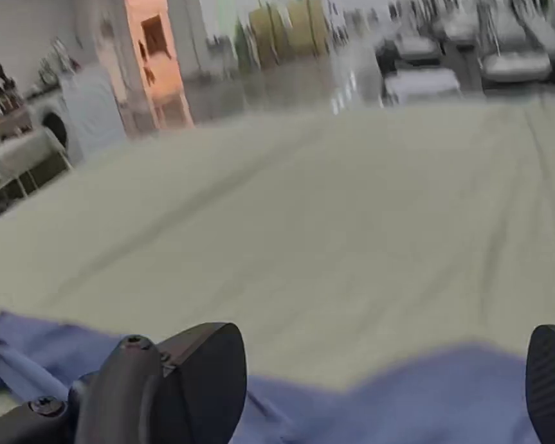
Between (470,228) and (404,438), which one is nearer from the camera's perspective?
(404,438)

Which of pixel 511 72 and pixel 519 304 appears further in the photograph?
pixel 511 72

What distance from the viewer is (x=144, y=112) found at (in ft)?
18.906

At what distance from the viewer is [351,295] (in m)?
0.394

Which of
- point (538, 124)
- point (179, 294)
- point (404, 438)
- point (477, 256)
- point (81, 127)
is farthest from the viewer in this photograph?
point (81, 127)

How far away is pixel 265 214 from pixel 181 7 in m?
7.532

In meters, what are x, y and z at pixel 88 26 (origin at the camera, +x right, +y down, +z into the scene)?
(-4.320, -3.817, 6.546)

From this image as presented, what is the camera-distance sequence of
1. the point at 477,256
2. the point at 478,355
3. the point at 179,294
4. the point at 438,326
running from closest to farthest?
the point at 478,355, the point at 438,326, the point at 477,256, the point at 179,294

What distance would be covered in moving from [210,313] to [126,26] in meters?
8.626

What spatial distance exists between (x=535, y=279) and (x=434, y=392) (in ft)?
0.576

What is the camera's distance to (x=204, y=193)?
752mm

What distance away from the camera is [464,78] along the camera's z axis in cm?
297.8

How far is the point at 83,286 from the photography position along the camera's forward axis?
21.63 inches

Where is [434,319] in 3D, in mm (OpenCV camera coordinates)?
(147, 99, 328)

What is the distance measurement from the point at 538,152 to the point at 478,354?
1.554 ft

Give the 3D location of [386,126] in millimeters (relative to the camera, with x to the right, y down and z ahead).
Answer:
(268, -238, 859)

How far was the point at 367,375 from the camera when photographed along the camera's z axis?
11.82 inches

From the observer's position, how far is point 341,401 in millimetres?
282

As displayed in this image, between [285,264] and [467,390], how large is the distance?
279mm

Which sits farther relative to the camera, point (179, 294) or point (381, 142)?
point (381, 142)

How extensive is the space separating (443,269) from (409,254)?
2.00 inches

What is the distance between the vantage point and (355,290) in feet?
1.304

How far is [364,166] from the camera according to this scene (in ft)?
2.220
